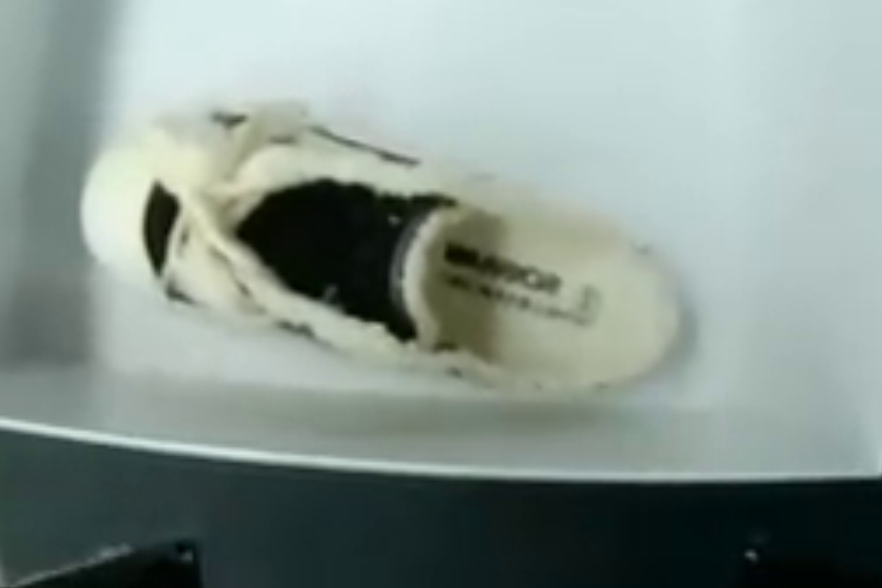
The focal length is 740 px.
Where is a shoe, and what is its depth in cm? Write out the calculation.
Pixel: (271, 222)
Edge pixels: (351, 353), (412, 160)
Apparent size = sqrt((412 - 351)**2 + (353 - 160)**2) = 202 px
Real size ~ 7.8 cm
Depth = focal length * real size / apparent size = 740 * 7.8 / 202 = 28.6 cm
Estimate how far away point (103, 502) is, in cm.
34.3
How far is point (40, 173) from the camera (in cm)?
33.9
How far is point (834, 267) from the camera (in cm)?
25.1
